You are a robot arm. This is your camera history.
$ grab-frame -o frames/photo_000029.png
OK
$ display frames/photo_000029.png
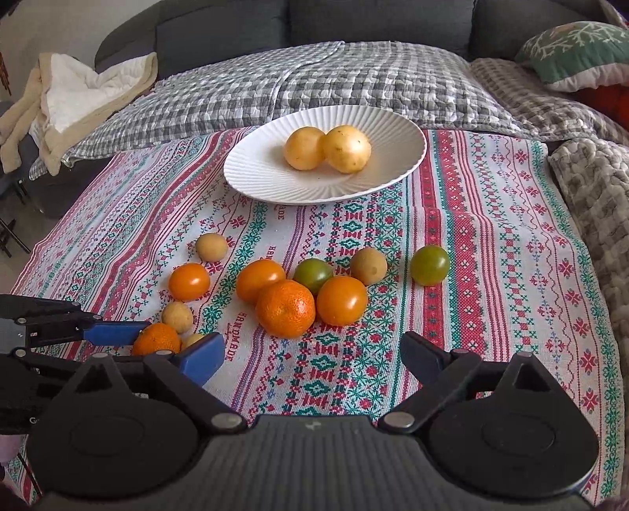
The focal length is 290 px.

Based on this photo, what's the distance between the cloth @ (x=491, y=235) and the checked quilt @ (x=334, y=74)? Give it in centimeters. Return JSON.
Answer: {"answer_cm": 36.1}
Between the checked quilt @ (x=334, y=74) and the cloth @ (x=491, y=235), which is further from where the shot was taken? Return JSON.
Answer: {"answer": "checked quilt"}
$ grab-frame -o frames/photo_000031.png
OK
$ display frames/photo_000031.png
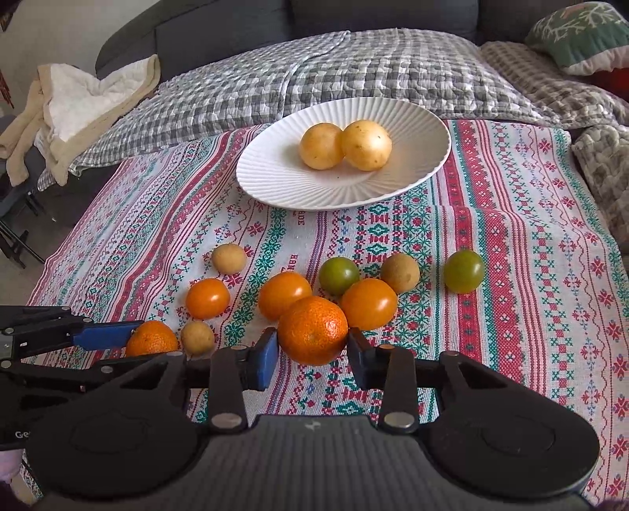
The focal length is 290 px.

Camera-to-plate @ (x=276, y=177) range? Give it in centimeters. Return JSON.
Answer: {"answer_cm": 28.2}
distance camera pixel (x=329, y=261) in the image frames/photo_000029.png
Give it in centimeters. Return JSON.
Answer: {"answer_cm": 23.7}
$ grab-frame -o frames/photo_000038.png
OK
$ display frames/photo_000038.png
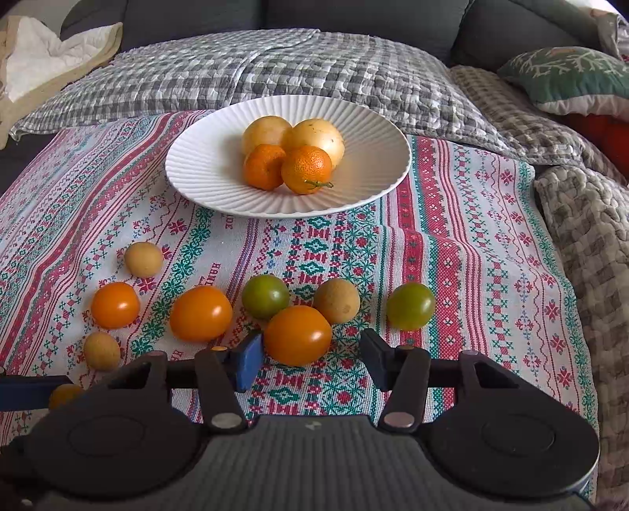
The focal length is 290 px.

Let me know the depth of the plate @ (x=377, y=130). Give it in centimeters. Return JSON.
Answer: {"answer_cm": 26.0}
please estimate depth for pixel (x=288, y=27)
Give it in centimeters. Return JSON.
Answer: {"answer_cm": 63.7}
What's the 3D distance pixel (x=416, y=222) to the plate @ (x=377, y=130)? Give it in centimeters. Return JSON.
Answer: {"answer_cm": 10.4}
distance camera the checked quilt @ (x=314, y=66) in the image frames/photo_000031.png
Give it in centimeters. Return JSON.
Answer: {"answer_cm": 39.7}
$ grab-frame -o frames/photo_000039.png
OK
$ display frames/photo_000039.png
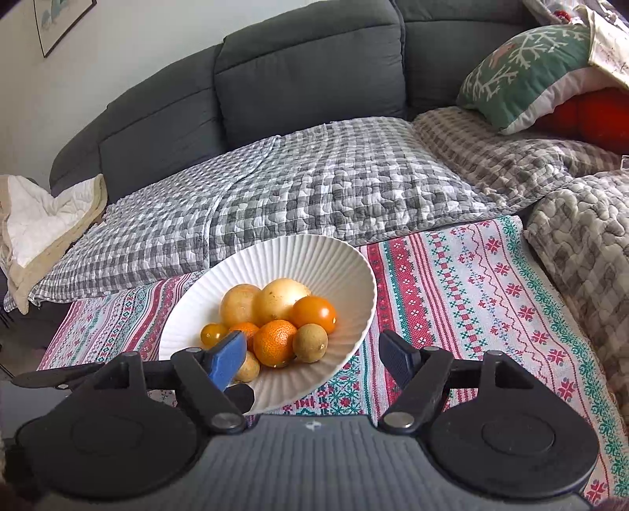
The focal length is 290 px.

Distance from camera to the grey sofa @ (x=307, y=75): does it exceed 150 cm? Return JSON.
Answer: {"answer": false}
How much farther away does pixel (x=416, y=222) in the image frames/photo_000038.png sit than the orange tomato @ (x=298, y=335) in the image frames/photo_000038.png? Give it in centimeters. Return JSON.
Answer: {"answer_cm": 8.6}
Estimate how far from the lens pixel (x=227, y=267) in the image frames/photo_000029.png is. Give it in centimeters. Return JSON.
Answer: {"answer_cm": 25.3}
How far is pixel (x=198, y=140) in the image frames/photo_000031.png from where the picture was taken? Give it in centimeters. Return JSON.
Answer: {"answer_cm": 43.4}
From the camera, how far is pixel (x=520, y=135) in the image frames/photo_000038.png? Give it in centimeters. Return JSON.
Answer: {"answer_cm": 29.2}
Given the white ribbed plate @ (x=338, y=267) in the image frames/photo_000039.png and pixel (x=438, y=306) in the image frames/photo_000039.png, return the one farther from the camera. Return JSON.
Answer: {"answer": "white ribbed plate @ (x=338, y=267) in the image frames/photo_000039.png"}
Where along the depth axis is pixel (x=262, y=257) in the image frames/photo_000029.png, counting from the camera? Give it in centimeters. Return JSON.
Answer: {"answer_cm": 25.4}
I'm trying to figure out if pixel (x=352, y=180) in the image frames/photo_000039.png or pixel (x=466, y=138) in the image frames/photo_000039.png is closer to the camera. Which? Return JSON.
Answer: {"answer": "pixel (x=352, y=180) in the image frames/photo_000039.png"}
